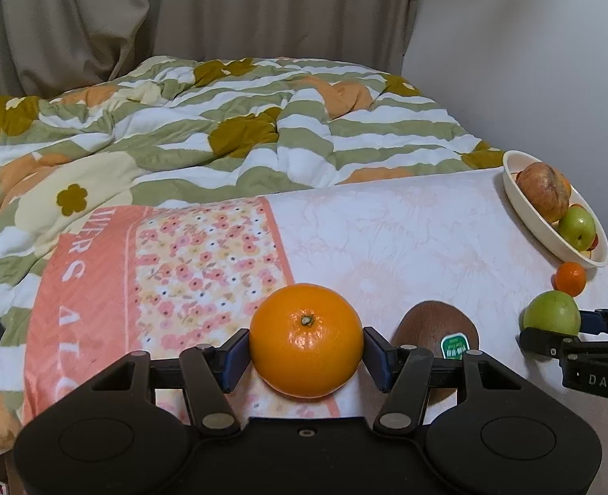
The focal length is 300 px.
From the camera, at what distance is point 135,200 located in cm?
47.4

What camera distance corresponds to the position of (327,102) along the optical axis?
0.718 metres

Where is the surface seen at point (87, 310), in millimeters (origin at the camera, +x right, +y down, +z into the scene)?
(-142, 39, 157)

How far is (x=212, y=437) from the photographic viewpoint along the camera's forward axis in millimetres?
54

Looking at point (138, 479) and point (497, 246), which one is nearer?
point (138, 479)

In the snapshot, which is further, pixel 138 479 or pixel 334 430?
pixel 334 430

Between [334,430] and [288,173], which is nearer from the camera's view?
[334,430]

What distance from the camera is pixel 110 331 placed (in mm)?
155

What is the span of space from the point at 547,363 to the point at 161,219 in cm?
34.0

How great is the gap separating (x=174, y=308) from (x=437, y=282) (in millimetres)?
188

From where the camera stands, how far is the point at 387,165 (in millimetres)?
592

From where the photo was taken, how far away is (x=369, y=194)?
0.265 meters

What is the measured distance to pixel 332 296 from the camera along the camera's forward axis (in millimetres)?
141

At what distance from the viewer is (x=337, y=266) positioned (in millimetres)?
211

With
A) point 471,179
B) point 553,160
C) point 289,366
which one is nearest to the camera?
point 289,366

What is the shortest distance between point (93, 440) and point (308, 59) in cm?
128.5

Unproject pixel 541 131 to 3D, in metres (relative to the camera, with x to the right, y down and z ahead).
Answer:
(0.731, -0.375, 0.663)

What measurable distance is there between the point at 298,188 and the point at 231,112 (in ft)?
1.117

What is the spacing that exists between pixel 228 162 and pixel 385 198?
39.1 cm

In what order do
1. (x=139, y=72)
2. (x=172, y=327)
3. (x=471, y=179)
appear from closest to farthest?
(x=172, y=327)
(x=471, y=179)
(x=139, y=72)

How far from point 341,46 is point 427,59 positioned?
0.411 metres

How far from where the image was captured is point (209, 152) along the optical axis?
0.564 meters

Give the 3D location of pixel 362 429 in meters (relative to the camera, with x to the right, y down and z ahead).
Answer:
(0.013, 0.041, 0.058)
